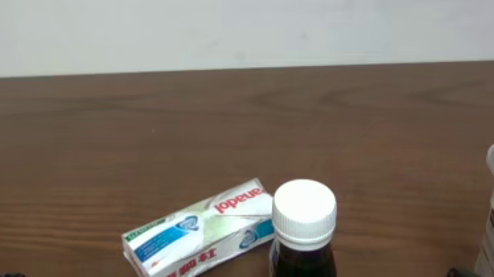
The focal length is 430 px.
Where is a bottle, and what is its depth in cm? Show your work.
Position in the image: (303, 267)
Edge pixels: (271, 276), (336, 276)
Apparent span = 336 − 271 = 65 px
Physical span ≈ 3.1 cm
Depth = focal length × physical span / apparent span = 430 × 3.1 / 65 = 20.5 cm
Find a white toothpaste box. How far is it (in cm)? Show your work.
Position in the image: (185, 243)
Edge pixels: (188, 207), (217, 264)
Apparent span = √((217 − 188)² + (264 − 207)²) = 64 px
Physical span ≈ 4.5 cm
Depth = focal length × physical span / apparent span = 430 × 4.5 / 64 = 30.2 cm
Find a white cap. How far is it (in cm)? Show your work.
Position in the image: (305, 201)
Edge pixels: (304, 180), (304, 249)
Apparent span = 249 − 180 = 69 px
Physical span ≈ 3.3 cm
Depth = focal length × physical span / apparent span = 430 × 3.3 / 69 = 20.6 cm
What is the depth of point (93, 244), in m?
0.341
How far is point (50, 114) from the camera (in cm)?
55.0
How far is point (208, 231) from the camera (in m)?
0.297
